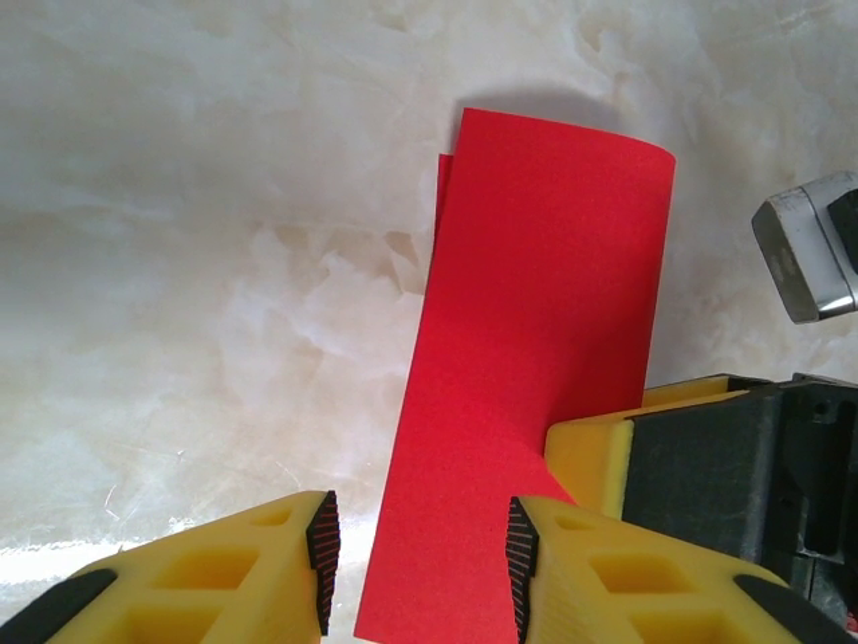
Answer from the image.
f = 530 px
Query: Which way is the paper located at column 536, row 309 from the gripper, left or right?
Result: Right
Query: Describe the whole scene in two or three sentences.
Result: A folded sheet of red paper lies on a pale, marble-patterned surface. Two yellow gripper fingers with dark ridged tips reach in from the bottom edge, and another yellow and black device touches the paper from the right. A silver metal part with a black section is visible at the right edge.
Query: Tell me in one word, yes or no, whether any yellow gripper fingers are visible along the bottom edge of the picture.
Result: Yes
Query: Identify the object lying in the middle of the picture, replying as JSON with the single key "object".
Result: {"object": "folded red paper"}
